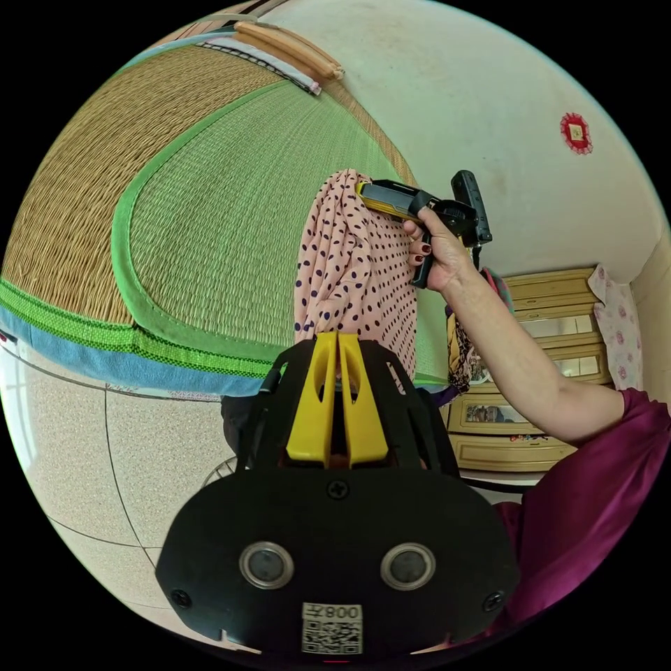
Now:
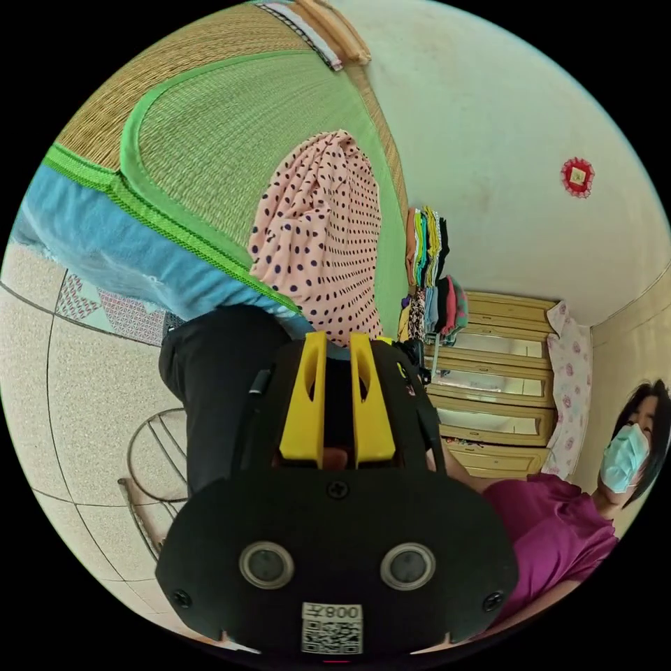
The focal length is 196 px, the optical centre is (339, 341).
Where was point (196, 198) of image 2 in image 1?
[232, 321]
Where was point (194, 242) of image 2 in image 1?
[247, 367]
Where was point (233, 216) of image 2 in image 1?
[275, 321]
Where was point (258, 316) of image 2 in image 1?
hidden
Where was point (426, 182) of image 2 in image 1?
[439, 179]
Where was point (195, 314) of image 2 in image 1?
hidden
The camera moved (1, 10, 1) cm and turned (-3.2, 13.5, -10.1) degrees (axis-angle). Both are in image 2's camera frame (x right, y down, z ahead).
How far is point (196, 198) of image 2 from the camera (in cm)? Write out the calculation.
Match in image 1: (232, 321)
Lens distortion: too large to triangulate
Estimated depth ≈ 14.3 cm
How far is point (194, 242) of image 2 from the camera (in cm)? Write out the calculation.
Match in image 1: (247, 367)
Lens distortion: too large to triangulate
Estimated depth ≈ 15.9 cm
